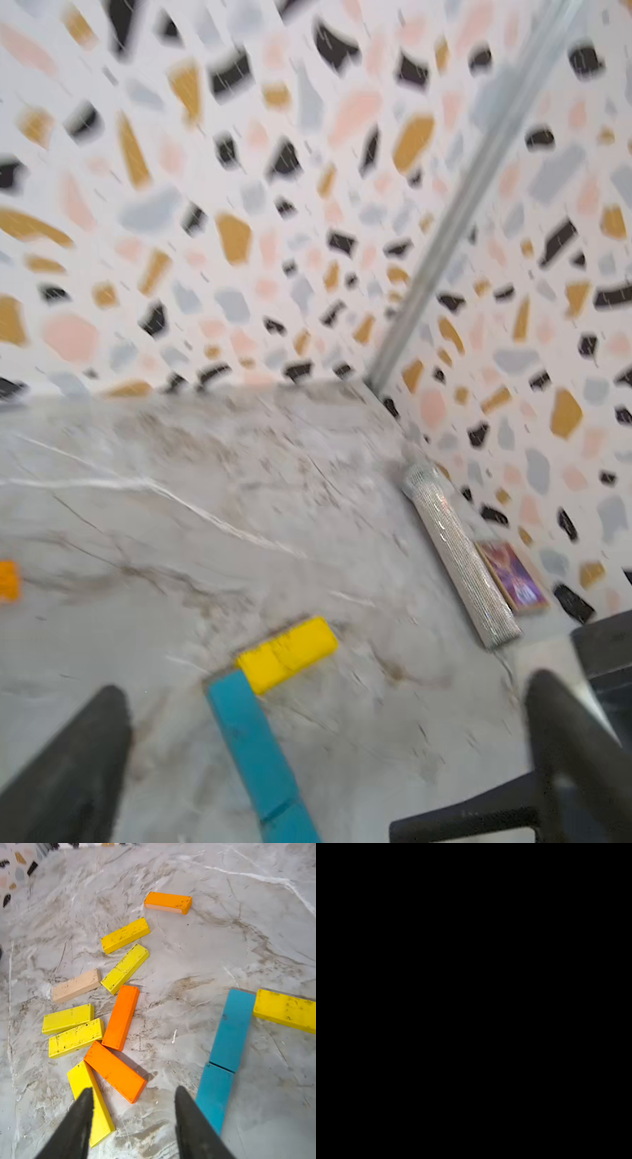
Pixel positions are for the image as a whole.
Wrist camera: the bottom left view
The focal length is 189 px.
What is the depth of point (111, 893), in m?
0.43
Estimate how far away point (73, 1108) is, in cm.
7.7
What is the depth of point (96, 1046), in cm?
26.4
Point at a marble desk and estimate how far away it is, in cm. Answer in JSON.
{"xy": [248, 910], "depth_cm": 29.5}
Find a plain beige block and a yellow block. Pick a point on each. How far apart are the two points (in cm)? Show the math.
Plain beige block: at (76, 984), depth ~ 32.7 cm
Yellow block: at (307, 1016), depth ~ 19.9 cm
Gap in the image plane ~ 28.5 cm
Depth gap = 32.7 - 19.9 = 12.8 cm
Total distance = sqrt(gap in the image plane**2 + depth gap**2) = sqrt(28.5**2 + 12.8**2) = 31.2 cm
